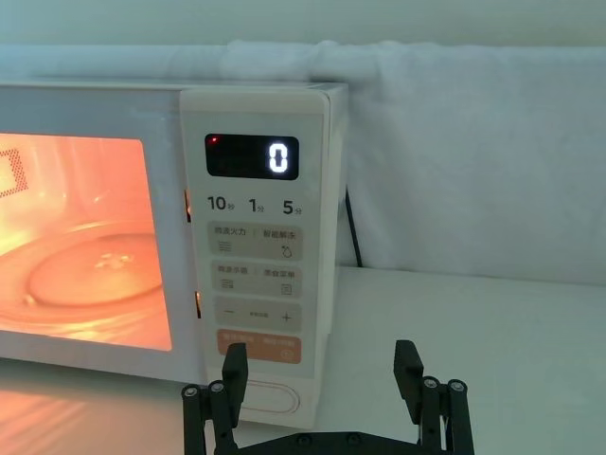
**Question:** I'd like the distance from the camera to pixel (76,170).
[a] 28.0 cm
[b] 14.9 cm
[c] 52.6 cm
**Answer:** c

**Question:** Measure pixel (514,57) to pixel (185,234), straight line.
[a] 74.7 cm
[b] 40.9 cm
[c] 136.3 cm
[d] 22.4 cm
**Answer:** b

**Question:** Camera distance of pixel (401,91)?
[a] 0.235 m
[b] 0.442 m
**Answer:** b

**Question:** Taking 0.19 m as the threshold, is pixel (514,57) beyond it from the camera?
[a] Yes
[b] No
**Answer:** a

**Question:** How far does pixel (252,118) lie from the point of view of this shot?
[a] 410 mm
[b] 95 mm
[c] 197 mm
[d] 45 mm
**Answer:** c

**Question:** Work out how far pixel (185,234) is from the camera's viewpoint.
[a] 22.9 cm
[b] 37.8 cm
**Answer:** a

